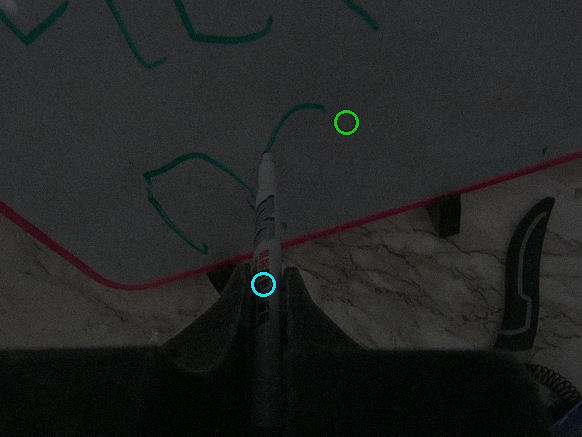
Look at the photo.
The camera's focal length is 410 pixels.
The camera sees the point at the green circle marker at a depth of 18.7 cm.
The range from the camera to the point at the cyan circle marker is 13.1 cm.
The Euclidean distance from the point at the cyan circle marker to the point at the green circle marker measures 9.3 cm.
